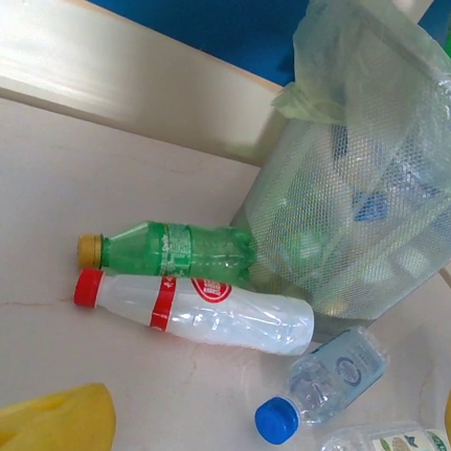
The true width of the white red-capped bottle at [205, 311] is 52 millimetres.
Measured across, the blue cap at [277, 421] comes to 33 millimetres.
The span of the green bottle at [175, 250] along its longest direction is 161 millimetres.
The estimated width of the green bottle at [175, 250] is 45 millimetres.
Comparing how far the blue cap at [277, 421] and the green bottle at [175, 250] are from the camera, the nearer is the blue cap.
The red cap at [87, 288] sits 319 millimetres from the camera.
